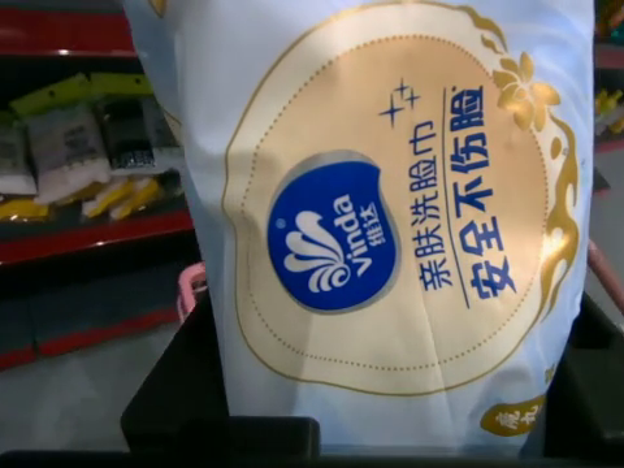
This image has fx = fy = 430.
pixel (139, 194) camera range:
79.1 centimeters
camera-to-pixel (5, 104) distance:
83.1 centimeters
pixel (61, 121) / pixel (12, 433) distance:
71.6 centimeters
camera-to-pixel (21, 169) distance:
76.2 centimeters
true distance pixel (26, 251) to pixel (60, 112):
25.6 centimeters
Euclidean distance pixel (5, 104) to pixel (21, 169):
16.3 centimeters
